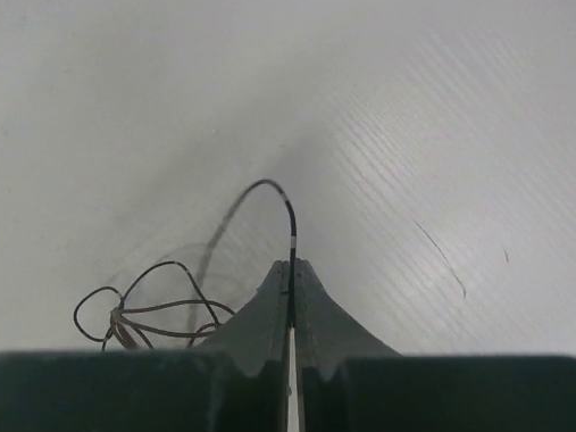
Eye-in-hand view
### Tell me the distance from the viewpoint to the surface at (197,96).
22.6 centimeters.

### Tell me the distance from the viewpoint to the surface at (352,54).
21.9 centimeters.

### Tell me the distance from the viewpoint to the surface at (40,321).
24.6 centimeters.

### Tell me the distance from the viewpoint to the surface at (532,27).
21.1 centimeters.

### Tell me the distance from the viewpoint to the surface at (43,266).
24.2 centimeters.

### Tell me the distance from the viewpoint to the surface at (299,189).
22.7 centimeters.

